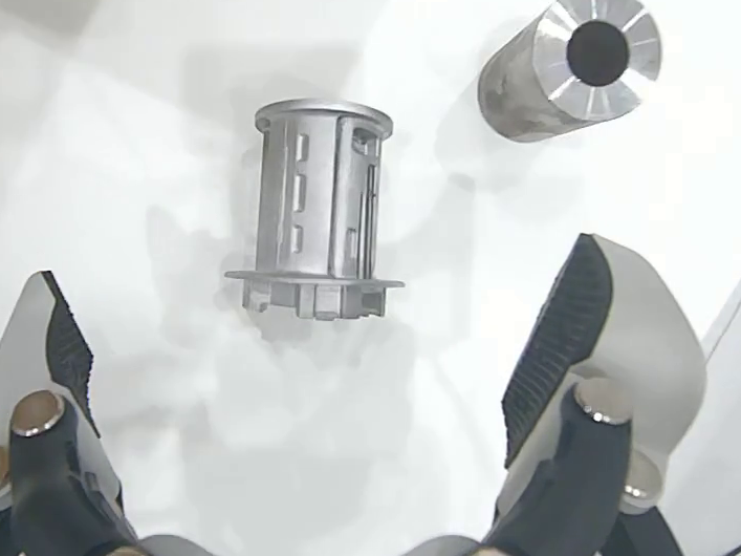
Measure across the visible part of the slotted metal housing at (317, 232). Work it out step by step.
Real span ≈ 6.5 cm
Edges: (309, 317), (331, 102)
Span in pixels = √((331 − 309)² + (317 − 102)²) = 216 px
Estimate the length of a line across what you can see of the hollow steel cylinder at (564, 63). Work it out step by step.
Real span ≈ 3.5 cm
Edges: (530, 23), (612, 119)
Span in pixels = √((612 − 530)² + (119 − 23)²) = 126 px
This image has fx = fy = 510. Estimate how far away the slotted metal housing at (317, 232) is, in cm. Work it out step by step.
Depth = focal length × real span / span in pixels = 510 × 6.5 / 216 = 15.3 cm
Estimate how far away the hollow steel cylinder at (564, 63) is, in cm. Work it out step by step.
Depth = focal length × real span / span in pixels = 510 × 3.5 / 126 = 14.2 cm
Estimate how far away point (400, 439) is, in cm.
20.5
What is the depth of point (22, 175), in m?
0.197
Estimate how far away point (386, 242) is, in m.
0.198
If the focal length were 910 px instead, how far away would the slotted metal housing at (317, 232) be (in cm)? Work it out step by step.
Depth = focal length × real span / span in pixels = 910 × 6.5 / 216 = 27.4 cm
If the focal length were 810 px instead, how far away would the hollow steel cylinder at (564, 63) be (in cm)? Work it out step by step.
Depth = focal length × real span / span in pixels = 810 × 3.5 / 126 = 22.5 cm
